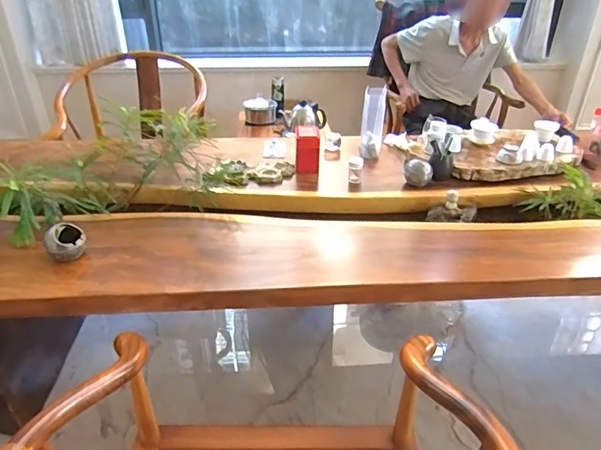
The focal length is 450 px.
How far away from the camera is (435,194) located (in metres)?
1.389

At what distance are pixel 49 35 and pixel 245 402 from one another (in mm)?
2153

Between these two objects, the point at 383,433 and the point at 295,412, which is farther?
the point at 295,412

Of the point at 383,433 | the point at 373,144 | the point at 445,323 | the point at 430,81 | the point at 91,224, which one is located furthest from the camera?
the point at 430,81

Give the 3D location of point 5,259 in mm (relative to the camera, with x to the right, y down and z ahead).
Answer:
(-723, 86, 1111)

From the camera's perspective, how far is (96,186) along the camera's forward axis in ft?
4.574

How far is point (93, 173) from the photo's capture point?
1420 mm

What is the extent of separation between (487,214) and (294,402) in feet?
2.931

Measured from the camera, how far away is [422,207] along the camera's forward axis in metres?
1.387

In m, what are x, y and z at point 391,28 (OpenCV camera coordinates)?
(0.453, -0.980, 2.266)

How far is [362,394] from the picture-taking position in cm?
157.9

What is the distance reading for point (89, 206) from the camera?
1278 millimetres

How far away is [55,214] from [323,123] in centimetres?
112.4

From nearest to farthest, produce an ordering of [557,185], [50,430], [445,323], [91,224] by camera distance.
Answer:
[50,430]
[91,224]
[557,185]
[445,323]

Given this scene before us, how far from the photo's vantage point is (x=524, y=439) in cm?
149.6

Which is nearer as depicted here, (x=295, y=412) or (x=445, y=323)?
(x=295, y=412)

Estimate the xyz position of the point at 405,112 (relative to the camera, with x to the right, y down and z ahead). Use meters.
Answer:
(0.522, -0.556, 2.254)

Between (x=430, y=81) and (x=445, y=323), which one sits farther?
(x=430, y=81)

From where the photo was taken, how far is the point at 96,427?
1.452 m

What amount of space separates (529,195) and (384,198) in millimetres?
452

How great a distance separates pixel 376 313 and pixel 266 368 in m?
0.534

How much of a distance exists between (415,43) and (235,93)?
41.93 inches

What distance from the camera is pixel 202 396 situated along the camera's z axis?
155.6 centimetres
